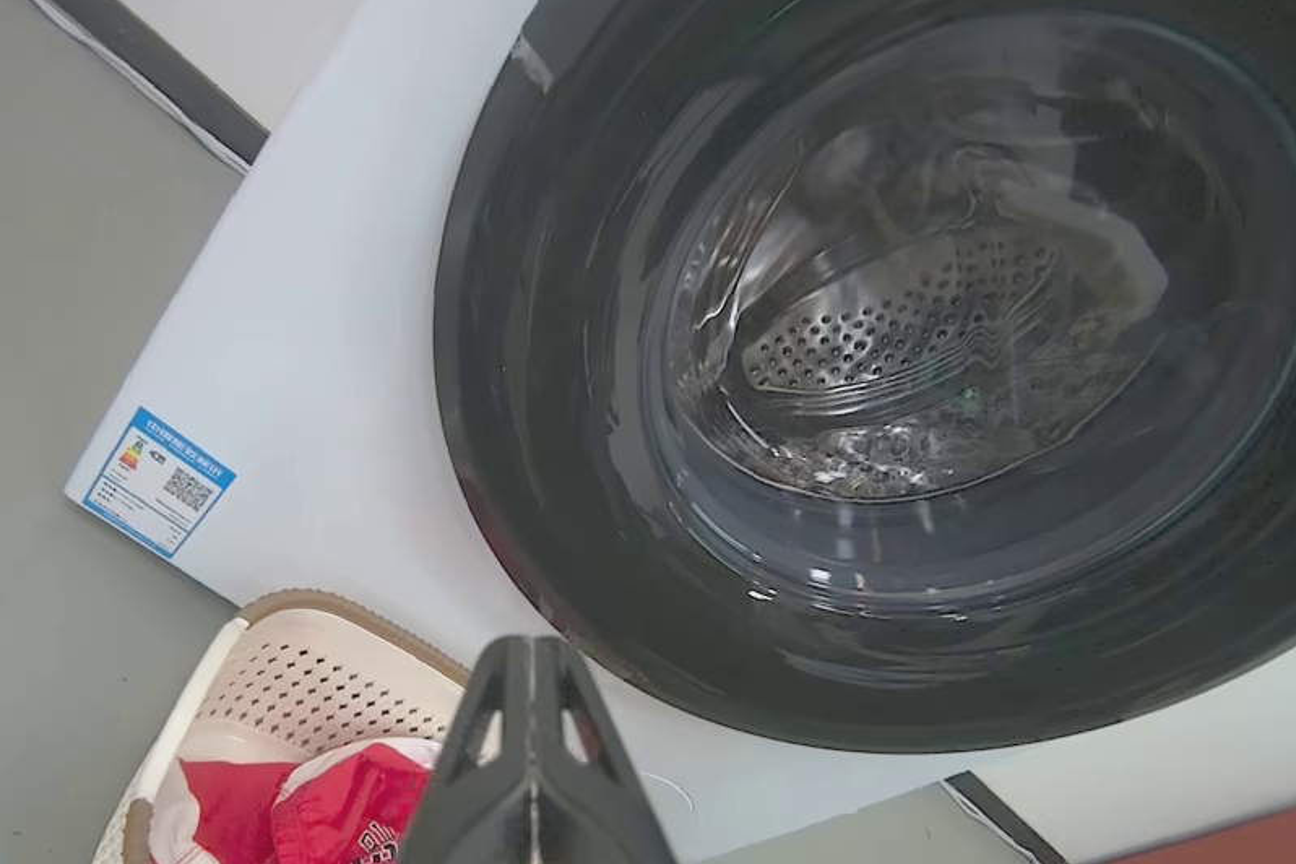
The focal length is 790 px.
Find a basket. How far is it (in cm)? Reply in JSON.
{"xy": [311, 682], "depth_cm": 52.8}
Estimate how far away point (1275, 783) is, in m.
1.184
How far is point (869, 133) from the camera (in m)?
0.339
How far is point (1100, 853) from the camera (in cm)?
138.0
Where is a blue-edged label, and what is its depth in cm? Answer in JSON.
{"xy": [159, 488], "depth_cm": 52.9}
